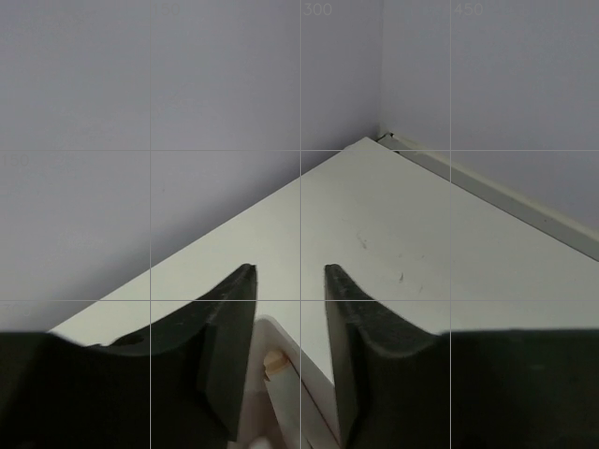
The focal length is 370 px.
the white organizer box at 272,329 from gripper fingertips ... 44 mm
